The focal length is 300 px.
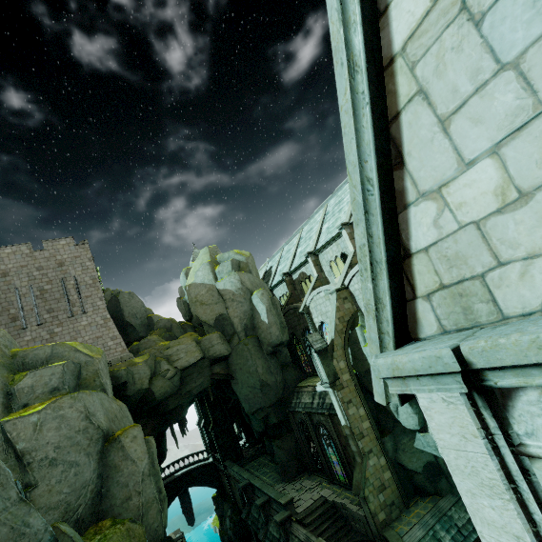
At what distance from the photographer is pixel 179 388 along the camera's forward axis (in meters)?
26.1

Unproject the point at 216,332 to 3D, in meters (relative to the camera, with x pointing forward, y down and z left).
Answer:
(28.57, 5.91, 5.08)

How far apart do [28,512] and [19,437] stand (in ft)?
21.2

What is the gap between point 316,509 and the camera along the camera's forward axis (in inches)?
848

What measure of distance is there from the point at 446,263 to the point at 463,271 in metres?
0.13

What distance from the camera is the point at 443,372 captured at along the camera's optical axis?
193 cm

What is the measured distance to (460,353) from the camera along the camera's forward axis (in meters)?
1.86

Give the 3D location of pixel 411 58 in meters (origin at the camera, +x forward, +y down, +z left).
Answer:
(2.13, -1.45, -0.97)

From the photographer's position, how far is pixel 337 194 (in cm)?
3300

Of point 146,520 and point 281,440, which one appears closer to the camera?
point 146,520

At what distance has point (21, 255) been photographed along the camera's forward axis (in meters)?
26.4

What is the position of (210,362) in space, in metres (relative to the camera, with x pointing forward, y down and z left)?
(28.07, 8.56, 5.54)

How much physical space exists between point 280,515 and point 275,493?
2529 millimetres

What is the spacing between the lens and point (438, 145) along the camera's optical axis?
209 cm

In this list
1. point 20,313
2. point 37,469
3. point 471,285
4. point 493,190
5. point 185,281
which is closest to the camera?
point 493,190

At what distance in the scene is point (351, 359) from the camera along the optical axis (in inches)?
869

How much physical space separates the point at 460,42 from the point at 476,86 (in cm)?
29

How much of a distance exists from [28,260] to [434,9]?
32.8m

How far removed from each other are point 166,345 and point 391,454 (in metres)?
19.6

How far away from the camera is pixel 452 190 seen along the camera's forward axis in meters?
2.07

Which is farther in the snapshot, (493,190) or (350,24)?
(350,24)

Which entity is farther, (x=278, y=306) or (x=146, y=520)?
(x=278, y=306)

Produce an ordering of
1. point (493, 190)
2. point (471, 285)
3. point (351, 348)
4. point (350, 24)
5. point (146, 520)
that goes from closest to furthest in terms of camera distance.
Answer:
point (493, 190), point (471, 285), point (350, 24), point (146, 520), point (351, 348)
